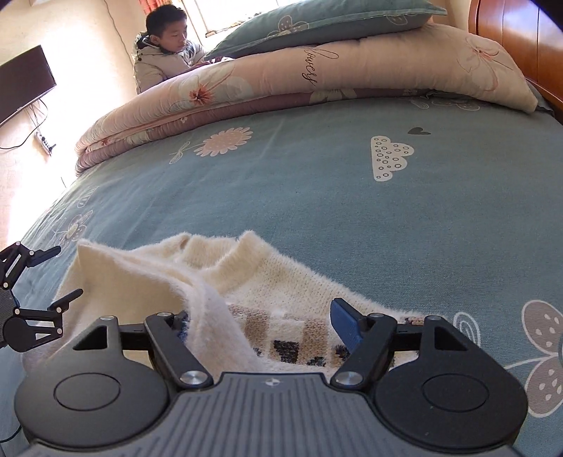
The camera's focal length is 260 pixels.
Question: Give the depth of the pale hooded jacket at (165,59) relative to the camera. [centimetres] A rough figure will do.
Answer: Close to 94 cm.

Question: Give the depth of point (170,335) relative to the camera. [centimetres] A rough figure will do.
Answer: Close to 8 cm.

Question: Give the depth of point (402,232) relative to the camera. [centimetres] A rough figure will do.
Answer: Close to 25 cm.

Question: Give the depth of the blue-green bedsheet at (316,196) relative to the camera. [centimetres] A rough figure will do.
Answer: Close to 33 cm.

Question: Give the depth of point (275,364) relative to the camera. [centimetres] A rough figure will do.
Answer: Close to 18 cm.

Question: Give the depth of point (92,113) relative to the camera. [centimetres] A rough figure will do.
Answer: Close to 158 cm.

